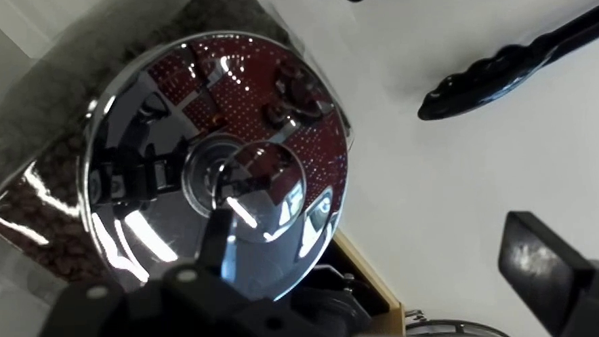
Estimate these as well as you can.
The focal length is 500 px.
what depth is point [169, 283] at Measured from the camera, point [169, 283] is 11.0 cm away.
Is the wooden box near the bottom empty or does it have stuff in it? Has dark items in it
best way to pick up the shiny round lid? Grip it by the centre knob
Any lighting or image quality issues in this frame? The image is a bit soft, with bright glare and strong reflections on the shiny metal.
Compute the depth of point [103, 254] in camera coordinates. The depth of point [103, 254] is 18.7 cm.
